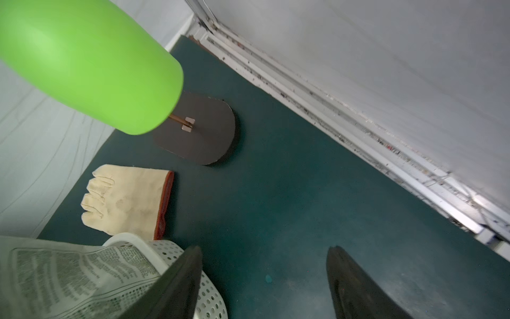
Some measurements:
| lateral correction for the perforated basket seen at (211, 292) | Left. |
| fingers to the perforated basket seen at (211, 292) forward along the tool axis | 8.4 centimeters. |
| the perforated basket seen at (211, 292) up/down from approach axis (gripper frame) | Down by 18.9 centimeters. |
